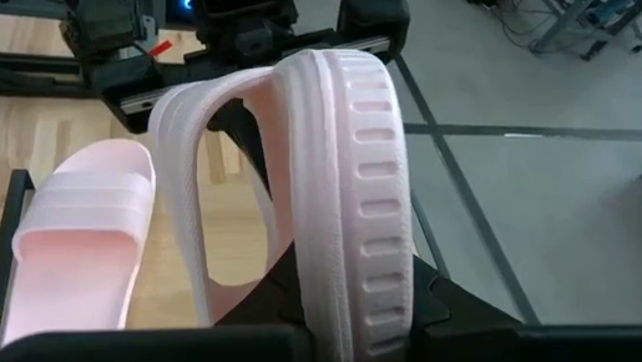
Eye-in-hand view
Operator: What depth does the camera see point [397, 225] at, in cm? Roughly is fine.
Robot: About 7 cm
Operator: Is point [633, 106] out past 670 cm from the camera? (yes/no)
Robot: No
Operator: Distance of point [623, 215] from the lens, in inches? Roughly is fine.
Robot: About 92 in
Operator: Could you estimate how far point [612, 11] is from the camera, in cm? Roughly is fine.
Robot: About 296 cm
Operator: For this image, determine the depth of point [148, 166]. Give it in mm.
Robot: About 390 mm
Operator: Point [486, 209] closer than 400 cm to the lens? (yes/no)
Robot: Yes
